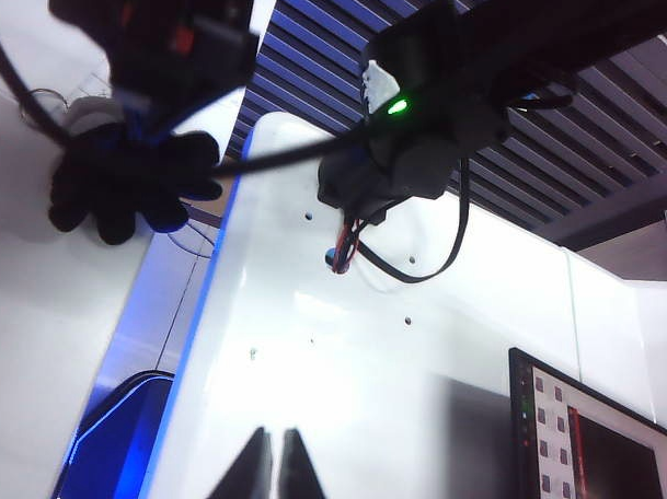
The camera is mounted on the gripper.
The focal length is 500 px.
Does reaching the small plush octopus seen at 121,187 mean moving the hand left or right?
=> left
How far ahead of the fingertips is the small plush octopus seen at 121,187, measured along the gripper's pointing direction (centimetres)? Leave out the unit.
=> 18.1
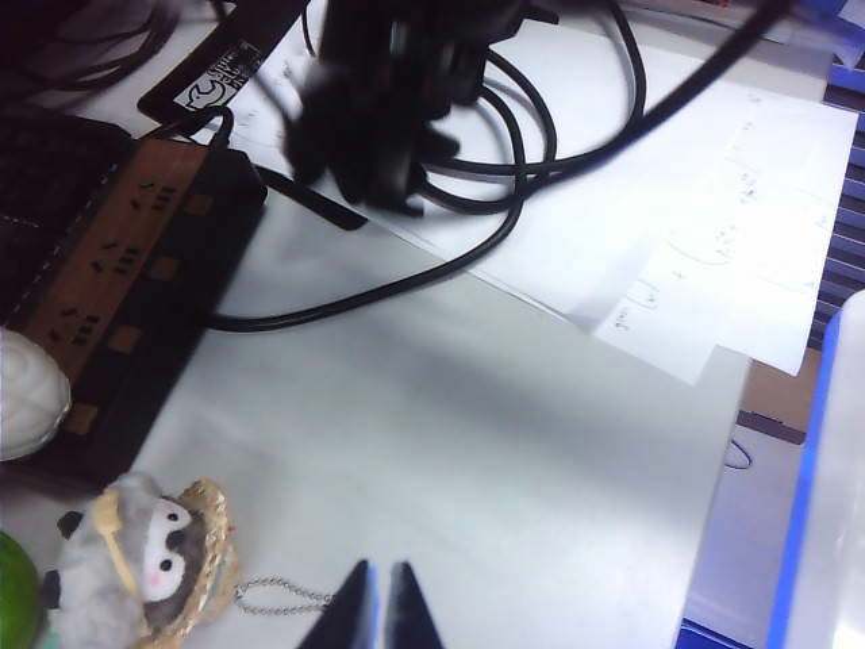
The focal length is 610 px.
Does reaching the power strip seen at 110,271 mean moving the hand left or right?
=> left
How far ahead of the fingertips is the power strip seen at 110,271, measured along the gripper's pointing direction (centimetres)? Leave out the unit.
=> 22.9
